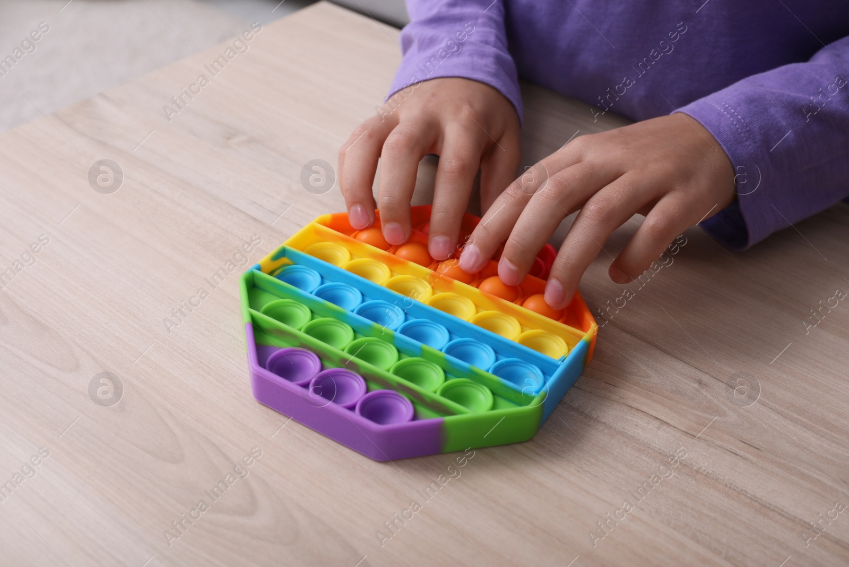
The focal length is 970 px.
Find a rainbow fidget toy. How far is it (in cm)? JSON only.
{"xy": [406, 341], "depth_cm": 33.7}
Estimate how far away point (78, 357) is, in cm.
33.8
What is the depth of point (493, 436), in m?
0.32
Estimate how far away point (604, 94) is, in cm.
47.3
